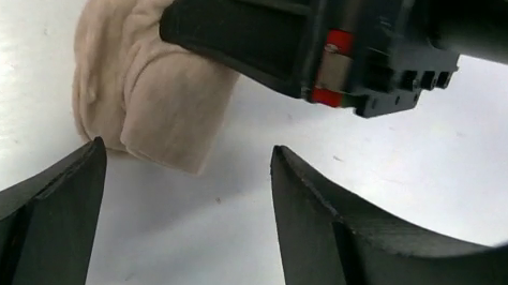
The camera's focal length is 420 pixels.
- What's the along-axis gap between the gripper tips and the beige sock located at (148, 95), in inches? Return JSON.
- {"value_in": 0.8}
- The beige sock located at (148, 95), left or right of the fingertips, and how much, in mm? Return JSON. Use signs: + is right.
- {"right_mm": -16}
